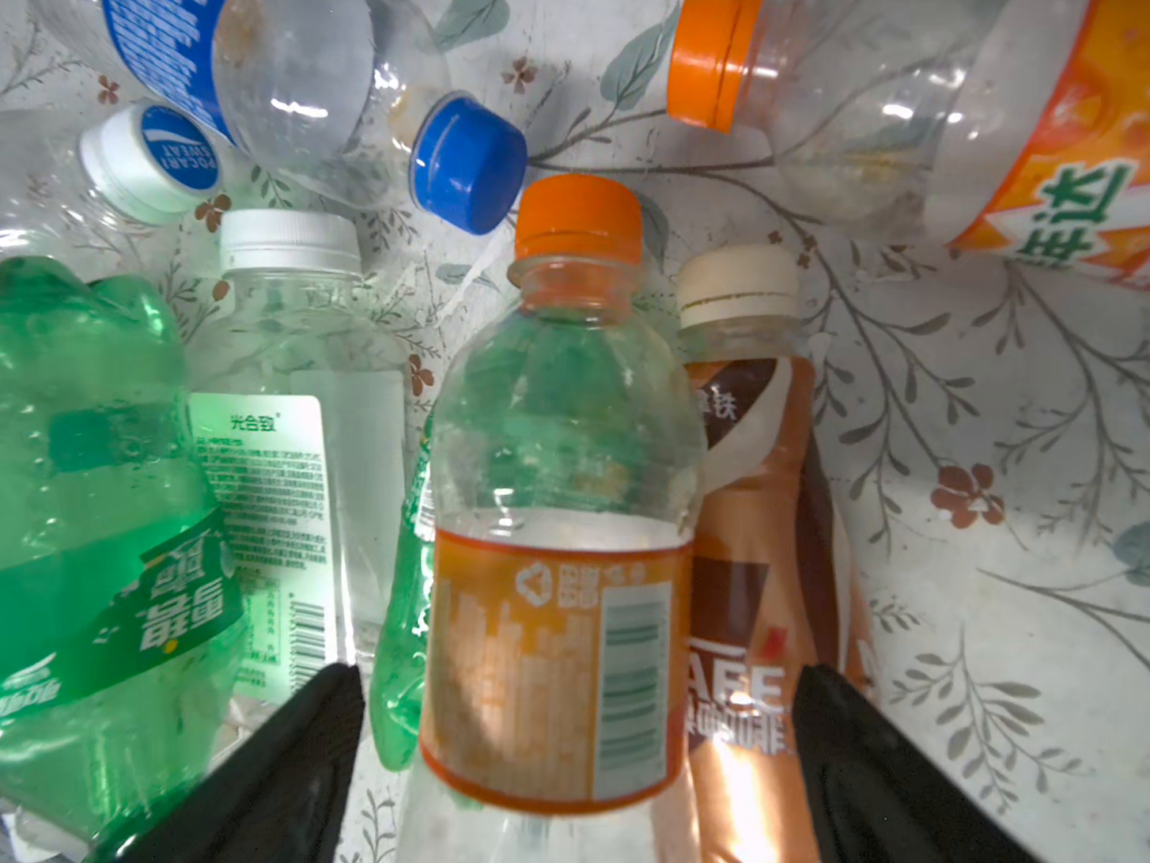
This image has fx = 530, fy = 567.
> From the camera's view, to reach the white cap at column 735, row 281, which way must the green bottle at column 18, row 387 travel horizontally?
Right.
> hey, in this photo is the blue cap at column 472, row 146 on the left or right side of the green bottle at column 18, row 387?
Right.
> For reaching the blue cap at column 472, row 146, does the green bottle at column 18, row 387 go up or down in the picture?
Up.
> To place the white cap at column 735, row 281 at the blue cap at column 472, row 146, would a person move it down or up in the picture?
Up.
